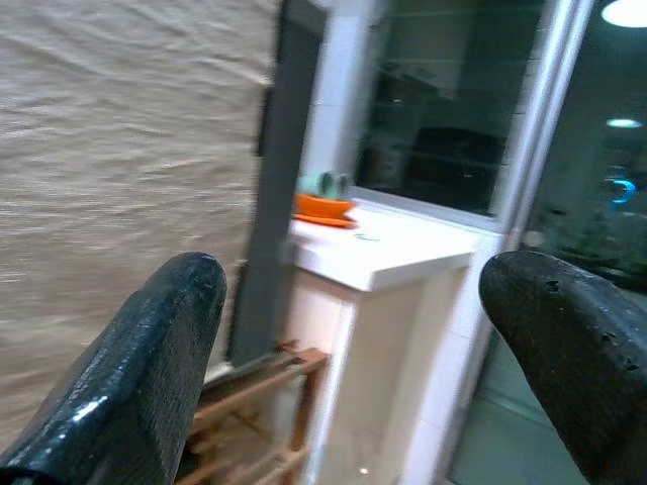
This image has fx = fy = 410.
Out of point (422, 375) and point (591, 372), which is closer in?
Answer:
point (591, 372)
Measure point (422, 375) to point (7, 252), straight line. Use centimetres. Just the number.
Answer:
94.4
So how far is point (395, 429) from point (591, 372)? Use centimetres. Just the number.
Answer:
102.8
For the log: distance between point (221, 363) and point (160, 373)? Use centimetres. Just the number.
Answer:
46.0
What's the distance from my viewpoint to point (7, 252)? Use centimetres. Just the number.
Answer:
28.8
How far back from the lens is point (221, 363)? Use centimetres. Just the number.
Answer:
49.5
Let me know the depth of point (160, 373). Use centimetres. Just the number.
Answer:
6.4
